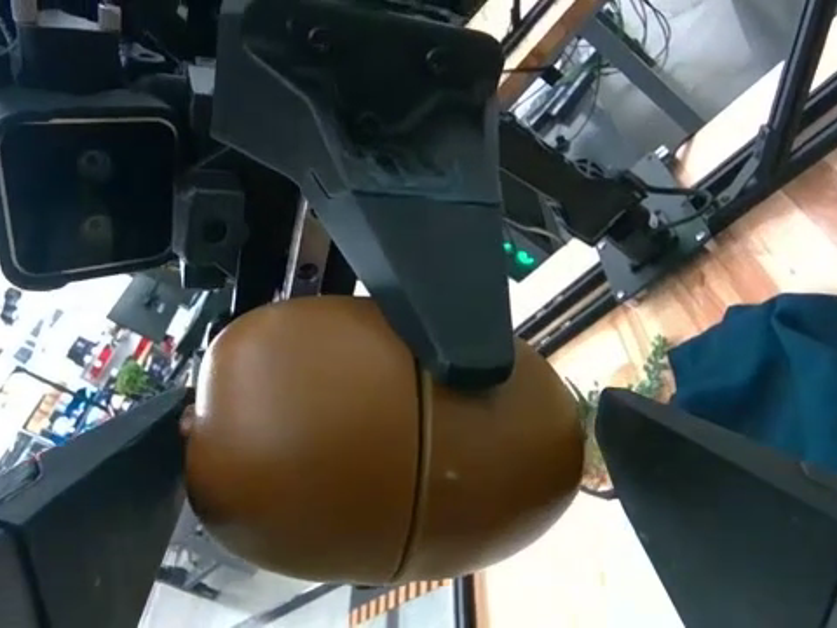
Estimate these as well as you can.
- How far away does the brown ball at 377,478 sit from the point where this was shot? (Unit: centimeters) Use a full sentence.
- The brown ball at 377,478 lies at roughly 7.8 cm from the camera.
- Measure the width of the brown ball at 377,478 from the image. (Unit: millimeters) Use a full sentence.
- The width across the brown ball at 377,478 works out to 36 mm.
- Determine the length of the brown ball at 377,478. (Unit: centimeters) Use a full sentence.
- In the real world, the longest dimension of the brown ball at 377,478 is about 6.0 cm.
